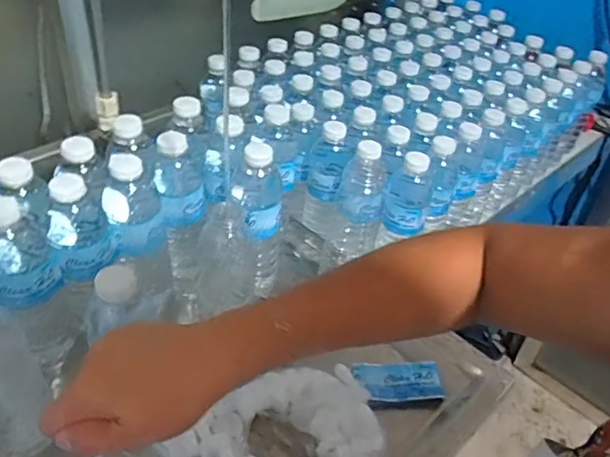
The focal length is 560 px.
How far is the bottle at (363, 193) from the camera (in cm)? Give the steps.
Endpoints: (368, 139), (350, 259)
True size ≈ 16.3 cm
Size in pixels = √((368 - 350)² + (259 - 139)²) = 121 px
Distance from the camera = focal length × true size / size in pixels = 560 × 16.3 / 121 = 75.4 cm
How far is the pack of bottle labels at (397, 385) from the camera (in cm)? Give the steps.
Endpoints: (359, 385), (442, 383)
True size ≈ 9.6 cm
Size in pixels = √((442 - 359)² + (385 - 383)²) = 83 px
Distance from the camera = focal length × true size / size in pixels = 560 × 9.6 / 83 = 64.8 cm
